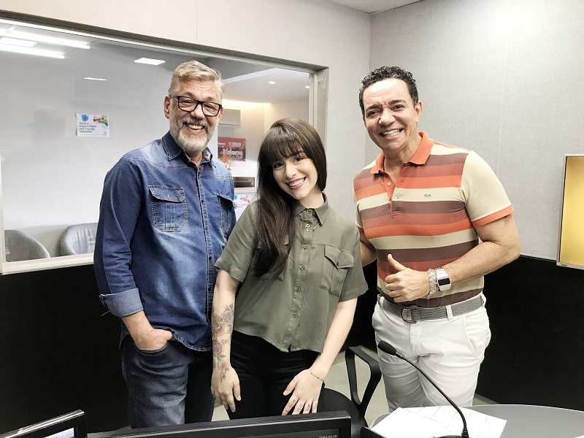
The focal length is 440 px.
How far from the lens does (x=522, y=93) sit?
2859 mm

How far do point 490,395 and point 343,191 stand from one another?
6.15ft

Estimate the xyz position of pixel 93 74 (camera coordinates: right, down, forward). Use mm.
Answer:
(-1174, -859, 2621)

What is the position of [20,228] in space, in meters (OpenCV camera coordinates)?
(-1.49, 0.05, 2.43)

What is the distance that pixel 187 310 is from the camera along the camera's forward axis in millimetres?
1576

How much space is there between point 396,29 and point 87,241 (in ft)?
9.27

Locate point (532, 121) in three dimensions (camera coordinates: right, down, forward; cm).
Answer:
(153, -62, 282)

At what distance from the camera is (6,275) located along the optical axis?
7.36 ft

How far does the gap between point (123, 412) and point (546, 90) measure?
3265 millimetres

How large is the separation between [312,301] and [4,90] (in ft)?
6.78

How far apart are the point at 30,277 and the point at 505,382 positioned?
301cm

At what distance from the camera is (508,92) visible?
2936 millimetres

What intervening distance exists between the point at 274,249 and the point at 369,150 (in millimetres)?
2634

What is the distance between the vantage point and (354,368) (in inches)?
83.8

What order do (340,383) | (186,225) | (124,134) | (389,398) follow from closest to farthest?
(186,225) < (389,398) < (124,134) < (340,383)

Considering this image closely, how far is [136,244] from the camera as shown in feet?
5.15

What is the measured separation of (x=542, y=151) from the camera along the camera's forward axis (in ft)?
9.14

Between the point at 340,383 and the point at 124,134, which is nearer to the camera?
the point at 124,134

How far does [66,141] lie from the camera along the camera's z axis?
257 cm

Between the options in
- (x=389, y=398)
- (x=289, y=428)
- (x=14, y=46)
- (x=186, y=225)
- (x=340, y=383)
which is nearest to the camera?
(x=289, y=428)

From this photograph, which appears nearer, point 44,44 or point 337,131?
point 44,44

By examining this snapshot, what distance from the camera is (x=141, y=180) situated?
154 centimetres

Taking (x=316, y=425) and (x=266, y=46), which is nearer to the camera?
(x=316, y=425)
